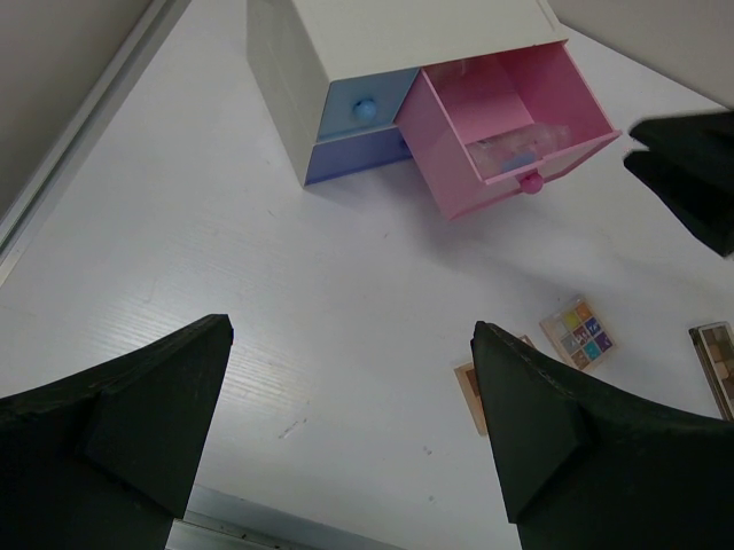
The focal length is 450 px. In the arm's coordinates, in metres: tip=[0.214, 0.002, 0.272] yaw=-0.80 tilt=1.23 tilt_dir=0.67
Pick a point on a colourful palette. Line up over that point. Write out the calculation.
Colourful palette: at (575, 329)
Where the gripper would land: (280, 394)
Gap right in the image ≈ 0.310 m
Gap up in the image ≈ 0.077 m
Image right, in the arm's axes = (cos(yaw), sin(yaw)) = (cos(-0.80), sin(-0.80)) = (0.697, -0.717)
Image up, in the arm's axes = (-sin(yaw), cos(yaw)) = (0.717, 0.697)
Move = gap right × image right + gap up × image up = 0.310 × (0.697, -0.717) + 0.077 × (0.717, 0.697) = (0.271, -0.169) m
New position = tip + move = (0.214, 0.002) + (0.271, -0.169) = (0.485, -0.167) m
Distance to move = √(0.271² + (-0.169)²) = 0.319 m
Lined up before moving (within 0.02 m)? 0.319 ≥ 0.02, so no
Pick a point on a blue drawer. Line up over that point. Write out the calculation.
Blue drawer: at (335, 159)
Where the gripper would land: (280, 394)
Gap right in the image ≈ 0.034 m
Gap up in the image ≈ 0.214 m
Image right, in the arm's axes = (cos(yaw), sin(yaw)) = (cos(-0.80), sin(-0.80)) = (0.697, -0.717)
Image up, in the arm's axes = (-sin(yaw), cos(yaw)) = (0.717, 0.697)
Move = gap right × image right + gap up × image up = 0.034 × (0.697, -0.717) + 0.214 × (0.717, 0.697) = (0.177, 0.125) m
New position = tip + move = (0.214, 0.002) + (0.177, 0.125) = (0.391, 0.127) m
Distance to move = √(0.177² + 0.125²) = 0.217 m
Lined up before moving (within 0.02 m)? 0.217 ≥ 0.02, so no
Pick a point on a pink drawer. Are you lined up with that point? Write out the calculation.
Pink drawer: at (508, 91)
Where the gripper would land: (280, 394)
Gap right in the image ≈ 0.197 m
Gap up in the image ≈ 0.291 m
Image right, in the arm's axes = (cos(yaw), sin(yaw)) = (cos(-0.80), sin(-0.80)) = (0.697, -0.717)
Image up, in the arm's axes = (-sin(yaw), cos(yaw)) = (0.717, 0.697)
Move = gap right × image right + gap up × image up = 0.197 × (0.697, -0.717) + 0.291 × (0.717, 0.697) = (0.346, 0.062) m
New position = tip + move = (0.214, 0.002) + (0.346, 0.062) = (0.560, 0.064) m
Distance to move = √(0.346² + 0.062²) = 0.352 m
Lined up (within 0.02 m)? 0.352 ≥ 0.02, so no
